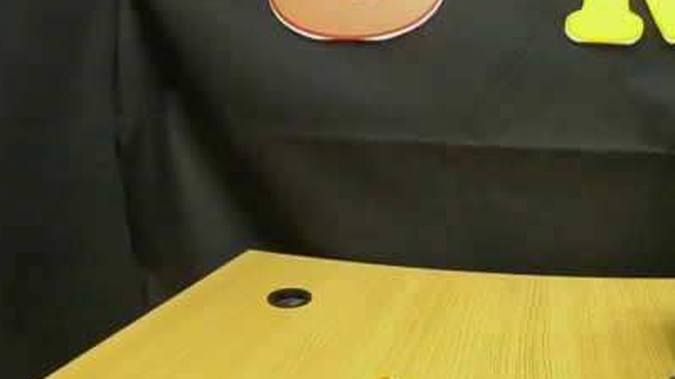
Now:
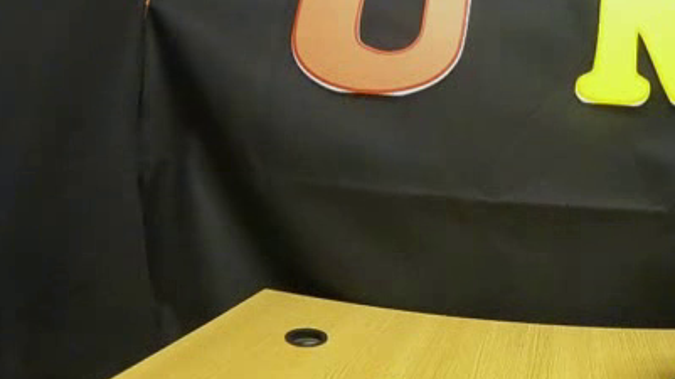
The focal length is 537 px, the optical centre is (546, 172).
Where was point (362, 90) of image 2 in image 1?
[342, 36]
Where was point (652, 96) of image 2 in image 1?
[645, 34]
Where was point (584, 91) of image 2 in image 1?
[575, 30]
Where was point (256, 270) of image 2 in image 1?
[239, 228]
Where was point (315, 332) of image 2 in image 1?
[299, 292]
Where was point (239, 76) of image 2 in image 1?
[215, 31]
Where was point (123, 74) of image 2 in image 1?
[98, 38]
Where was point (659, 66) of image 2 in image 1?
[652, 3]
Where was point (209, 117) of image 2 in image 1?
[186, 74]
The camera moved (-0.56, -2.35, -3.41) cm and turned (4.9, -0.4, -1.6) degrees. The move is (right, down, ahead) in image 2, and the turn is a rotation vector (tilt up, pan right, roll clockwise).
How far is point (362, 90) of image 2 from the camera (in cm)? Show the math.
Match in image 1: (342, 36)
Lens distortion: too large to triangulate
Depth by eye ~ 71.3 cm
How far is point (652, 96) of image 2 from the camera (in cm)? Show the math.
Match in image 1: (645, 34)
Lens distortion: too large to triangulate
Depth by eye ~ 75.9 cm
